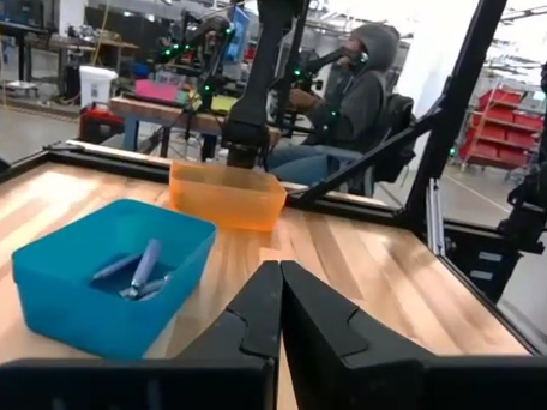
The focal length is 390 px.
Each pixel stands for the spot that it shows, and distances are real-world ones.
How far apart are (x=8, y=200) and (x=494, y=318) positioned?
68.9 centimetres

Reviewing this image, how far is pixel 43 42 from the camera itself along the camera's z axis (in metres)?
4.540

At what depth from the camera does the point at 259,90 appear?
730mm

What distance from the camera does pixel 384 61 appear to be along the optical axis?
1738mm

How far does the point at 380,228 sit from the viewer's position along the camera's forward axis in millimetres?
781

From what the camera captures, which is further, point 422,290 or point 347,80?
point 347,80

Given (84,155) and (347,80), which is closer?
(84,155)

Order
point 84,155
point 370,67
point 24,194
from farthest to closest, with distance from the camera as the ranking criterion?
point 370,67, point 84,155, point 24,194

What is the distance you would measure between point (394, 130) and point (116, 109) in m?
1.396

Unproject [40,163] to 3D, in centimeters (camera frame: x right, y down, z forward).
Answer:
(-43.4, -7.7, 69.1)

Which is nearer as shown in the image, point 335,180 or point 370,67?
point 335,180

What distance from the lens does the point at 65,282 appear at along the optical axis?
0.285 metres

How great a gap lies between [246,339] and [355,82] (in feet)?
6.194

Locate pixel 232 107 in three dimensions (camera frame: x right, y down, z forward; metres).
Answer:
(-0.078, -0.180, 0.717)

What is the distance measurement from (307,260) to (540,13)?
5573 millimetres

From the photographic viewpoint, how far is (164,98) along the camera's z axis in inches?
75.13

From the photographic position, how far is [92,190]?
0.637 meters

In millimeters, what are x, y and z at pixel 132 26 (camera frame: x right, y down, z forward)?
(-1704, -2150, 4584)

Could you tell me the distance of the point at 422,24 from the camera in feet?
15.088

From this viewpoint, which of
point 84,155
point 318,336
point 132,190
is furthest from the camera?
point 84,155

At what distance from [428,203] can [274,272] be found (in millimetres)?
729

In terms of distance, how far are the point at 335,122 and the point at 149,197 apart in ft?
4.649

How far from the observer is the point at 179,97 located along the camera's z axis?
6.446 ft
